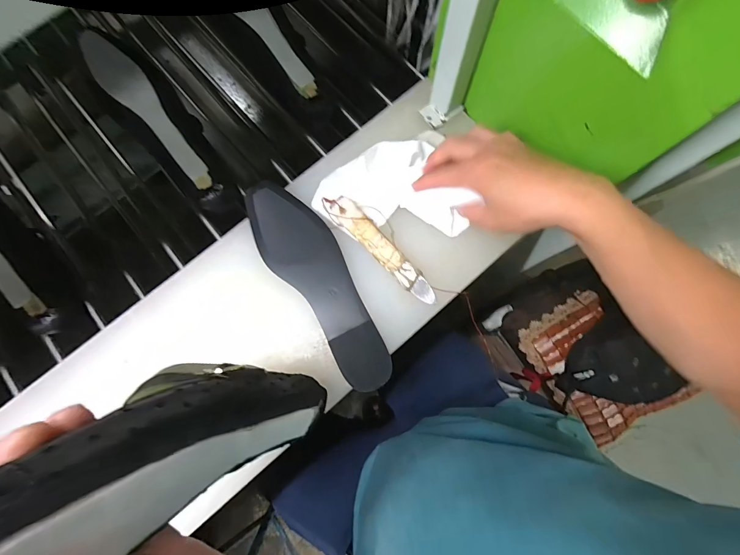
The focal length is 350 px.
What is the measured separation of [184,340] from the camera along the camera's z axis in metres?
0.42

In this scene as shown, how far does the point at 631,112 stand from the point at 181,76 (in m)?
0.85

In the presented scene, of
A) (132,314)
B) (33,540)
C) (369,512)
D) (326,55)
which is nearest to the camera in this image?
(33,540)

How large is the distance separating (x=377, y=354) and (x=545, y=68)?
326 millimetres

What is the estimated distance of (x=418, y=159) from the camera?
0.42 metres

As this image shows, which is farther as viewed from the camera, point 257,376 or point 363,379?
point 363,379

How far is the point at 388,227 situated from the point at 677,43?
276 mm

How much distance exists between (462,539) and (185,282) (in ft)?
1.23

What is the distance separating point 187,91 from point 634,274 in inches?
34.37

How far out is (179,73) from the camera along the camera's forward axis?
770 mm

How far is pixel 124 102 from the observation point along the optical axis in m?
0.44

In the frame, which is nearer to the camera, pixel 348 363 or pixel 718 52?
pixel 718 52

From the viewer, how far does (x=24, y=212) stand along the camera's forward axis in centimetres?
47.2

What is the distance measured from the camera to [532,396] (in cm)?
54.0

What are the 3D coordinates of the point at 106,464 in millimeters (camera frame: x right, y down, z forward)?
(-112, 80, 147)

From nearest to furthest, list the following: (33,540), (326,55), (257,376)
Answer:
(33,540), (257,376), (326,55)

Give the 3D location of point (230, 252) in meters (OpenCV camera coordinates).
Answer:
(-0.167, -0.030, 0.413)

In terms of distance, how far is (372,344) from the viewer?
385mm

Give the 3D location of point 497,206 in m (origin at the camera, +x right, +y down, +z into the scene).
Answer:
(0.120, -0.067, 0.324)

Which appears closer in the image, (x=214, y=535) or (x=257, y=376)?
(x=257, y=376)

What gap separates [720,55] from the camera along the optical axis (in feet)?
0.74

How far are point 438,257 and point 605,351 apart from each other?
0.34 meters

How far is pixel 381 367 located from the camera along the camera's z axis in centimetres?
37.8
